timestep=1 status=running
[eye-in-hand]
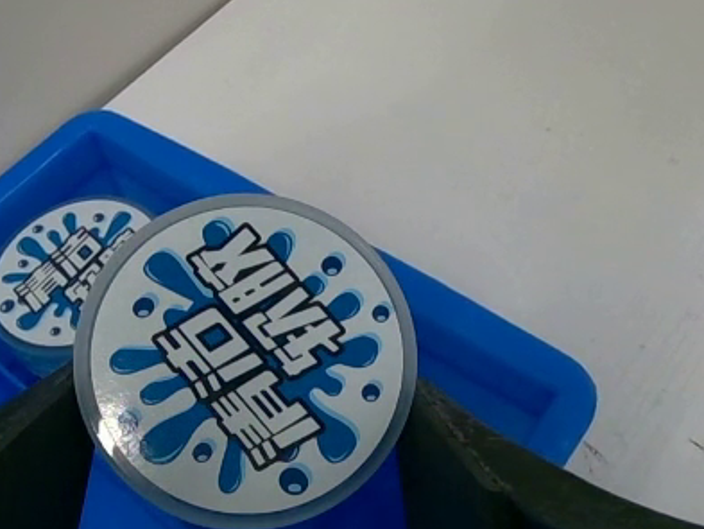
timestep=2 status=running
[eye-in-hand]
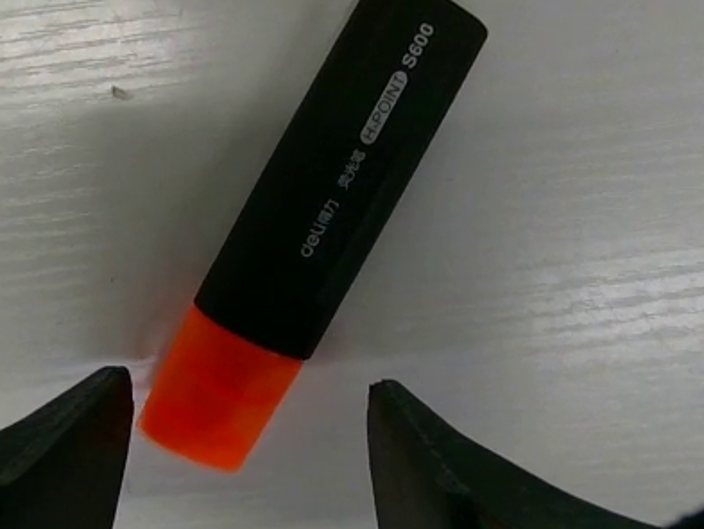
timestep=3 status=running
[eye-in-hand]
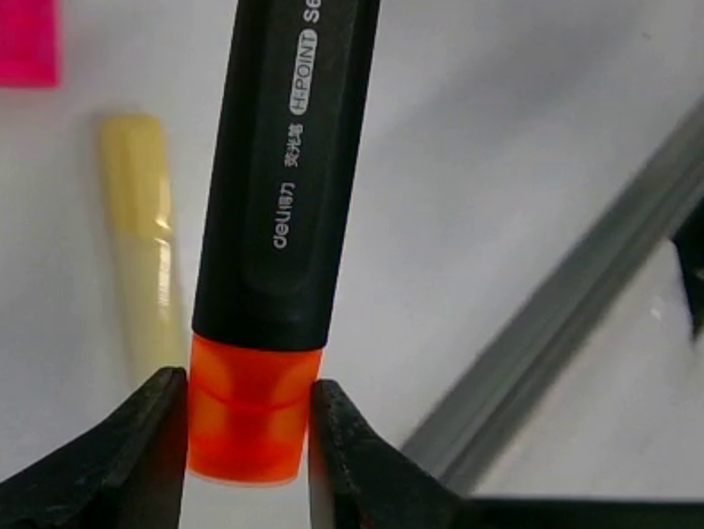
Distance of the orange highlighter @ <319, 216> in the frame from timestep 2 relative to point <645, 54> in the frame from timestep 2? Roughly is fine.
7 centimeters

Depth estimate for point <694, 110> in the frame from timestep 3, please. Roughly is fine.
57 centimeters

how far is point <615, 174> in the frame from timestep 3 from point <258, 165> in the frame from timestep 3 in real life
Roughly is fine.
42 centimeters

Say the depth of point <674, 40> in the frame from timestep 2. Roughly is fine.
15 centimeters

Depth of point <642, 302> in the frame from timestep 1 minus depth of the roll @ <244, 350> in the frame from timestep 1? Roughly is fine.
16 centimeters

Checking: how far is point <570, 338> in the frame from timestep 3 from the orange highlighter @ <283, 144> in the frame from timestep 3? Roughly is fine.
40 centimeters

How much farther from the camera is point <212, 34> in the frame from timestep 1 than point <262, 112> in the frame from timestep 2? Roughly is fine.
27 centimeters

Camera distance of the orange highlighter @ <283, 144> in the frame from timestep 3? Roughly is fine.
13 centimeters

